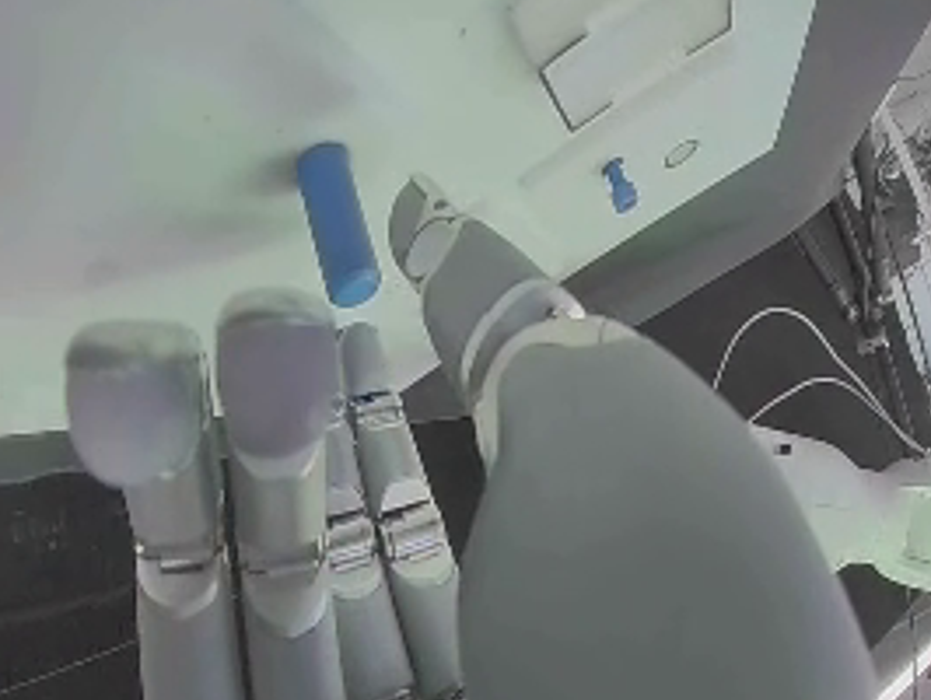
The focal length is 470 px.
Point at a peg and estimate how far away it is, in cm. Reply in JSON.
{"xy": [341, 218], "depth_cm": 12.2}
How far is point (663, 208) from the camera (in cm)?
31.8
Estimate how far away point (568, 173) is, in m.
0.217
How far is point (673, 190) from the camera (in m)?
0.292
